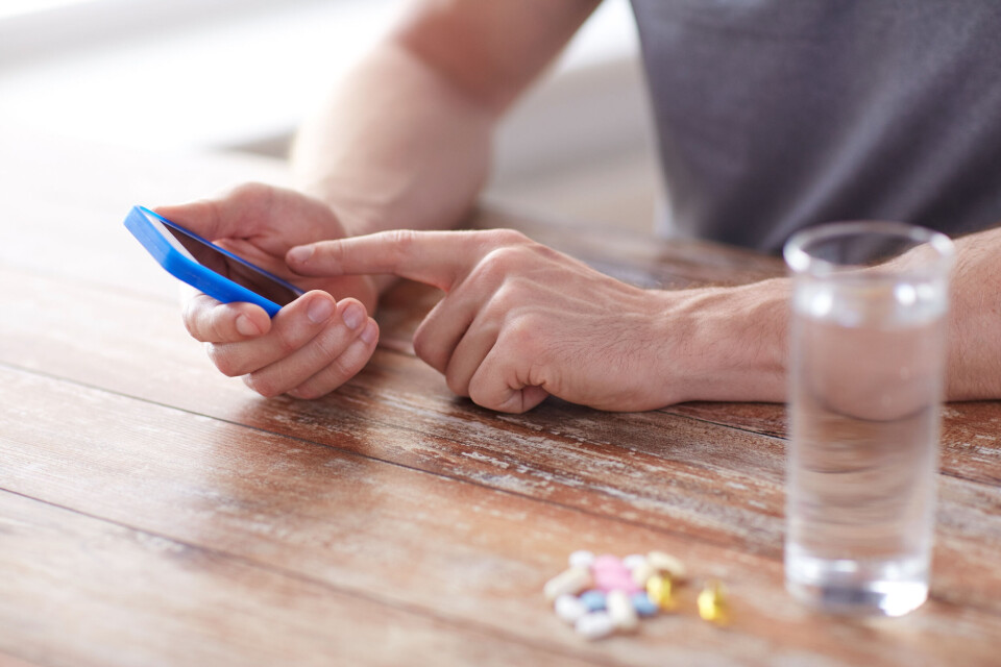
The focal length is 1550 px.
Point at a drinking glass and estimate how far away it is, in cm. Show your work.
Position in the image: (865, 413)
Endpoints: (856, 613), (872, 222)
Span in pixels = sqrt((872 - 856)^2 + (613 - 222)^2) = 391 px
Actual span ≈ 14.6 cm
Distance from the camera = focal length * actual span / span in pixels = 1550 * 14.6 / 391 = 57.9 cm
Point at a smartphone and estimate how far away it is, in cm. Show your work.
Position in the image: (209, 263)
Endpoints: (125, 219), (286, 304)
Span in pixels = sqrt((286 - 125)^2 + (304 - 219)^2) = 182 px
Actual span ≈ 8.4 cm
Distance from the camera = focal length * actual span / span in pixels = 1550 * 8.4 / 182 = 71.5 cm
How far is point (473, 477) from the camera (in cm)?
68.9
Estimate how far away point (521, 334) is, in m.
0.738
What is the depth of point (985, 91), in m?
0.899
